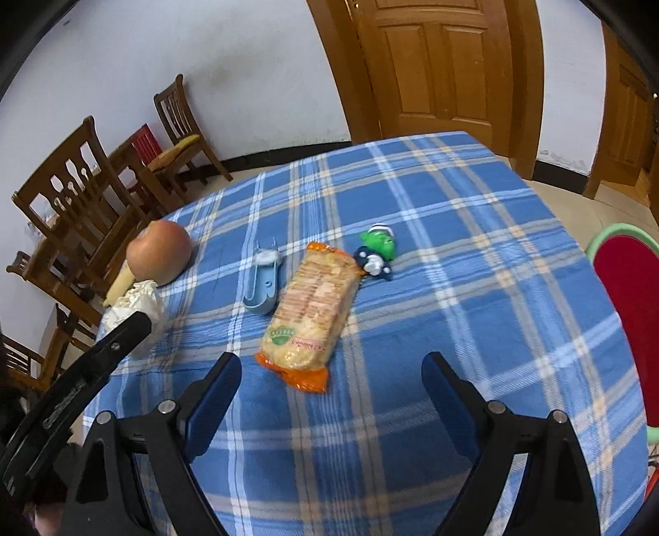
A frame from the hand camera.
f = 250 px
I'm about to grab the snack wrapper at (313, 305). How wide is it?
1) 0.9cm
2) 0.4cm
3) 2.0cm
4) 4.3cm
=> 4
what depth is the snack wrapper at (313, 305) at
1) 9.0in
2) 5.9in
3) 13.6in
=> 2
